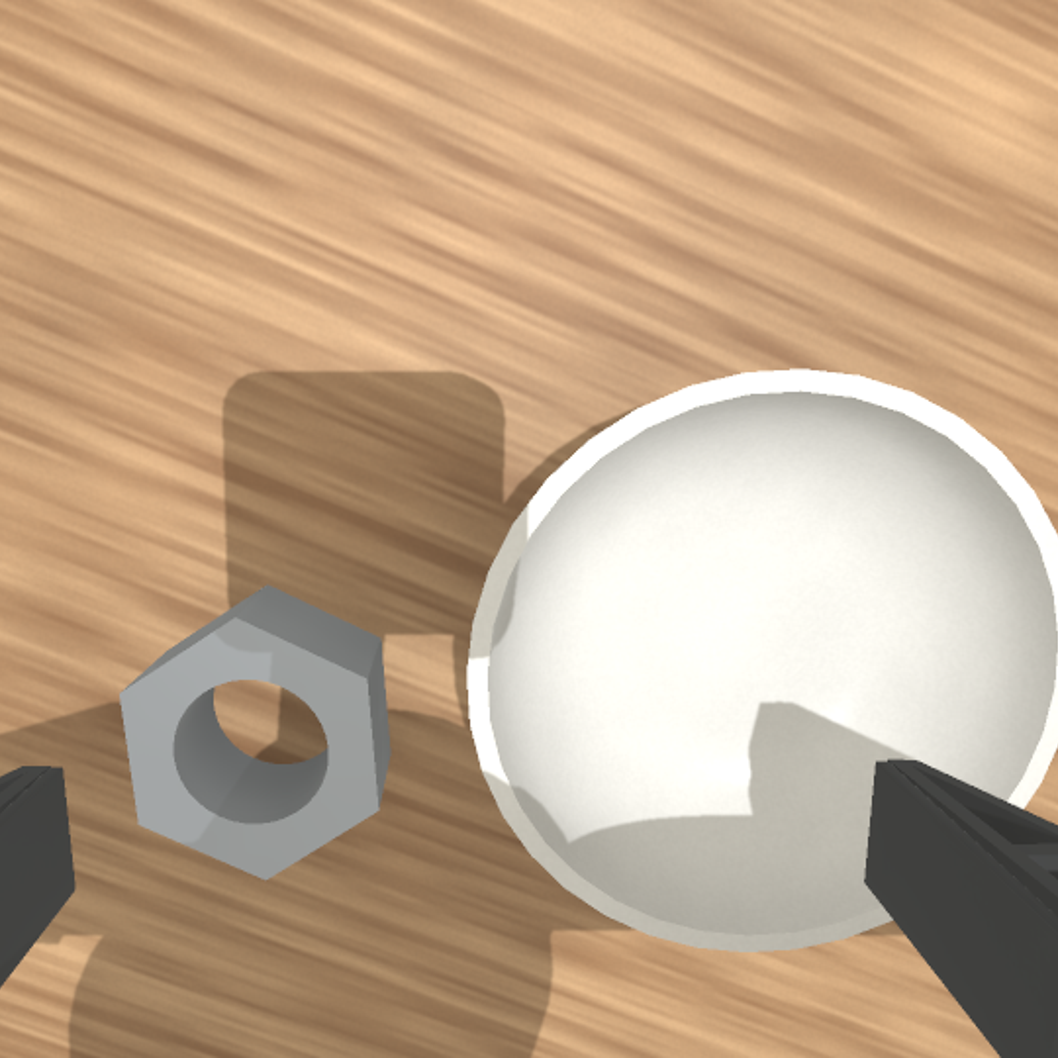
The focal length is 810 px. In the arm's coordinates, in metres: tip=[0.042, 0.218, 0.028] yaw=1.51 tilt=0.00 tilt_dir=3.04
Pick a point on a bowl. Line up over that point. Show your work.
Bowl: pixel (763, 651)
Going straight down, the gripper lands at: (470, 702)
Gap right in the image ~ 0.051 m
Gap up in the image ~ 0.010 m
Image right, in the arm's axes = (cos(yaw), sin(yaw)) = (cos(1.51), sin(1.51)) = (0.061, 0.998)
Image up, in the arm's axes = (-sin(yaw), cos(yaw)) = (-0.998, 0.061)
Move = gap right * image right + gap up * image up = 0.051 * (0.061, 0.998) + 0.010 * (-0.998, 0.061) = (-0.007, 0.052) m
Goal = tip + move = (0.042, 0.218) + (-0.007, 0.052) = (0.035, 0.270) m
Distance to move = sqrt((-0.007)**2 + 0.052**2) = 0.052 m
Lined up before the move (within 0.02 m)? 0.052 >= 0.02, so no
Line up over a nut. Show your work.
Nut: pixel (234, 784)
Going straight down, the gripper lands at: (470, 702)
Gap right in the image ~ -0.040 m
Gap up in the image ~ -0.010 m
Image right, in the arm's axes = (cos(yaw), sin(yaw)) = (cos(1.51), sin(1.51)) = (0.061, 0.998)
Image up, in the arm's axes = (-sin(yaw), cos(yaw)) = (-0.998, 0.061)
Move = gap right * image right + gap up * image up = -0.040 * (0.061, 0.998) + (-0.010) * (-0.998, 0.061) = (0.008, -0.041) m
Goal = tip + move = (0.042, 0.218) + (0.008, -0.041) = (0.050, 0.177) m
Distance to move = sqrt(0.008**2 + (-0.041)**2) = 0.042 m
Lined up before the move (within 0.02 m)? 0.042 >= 0.02, so no
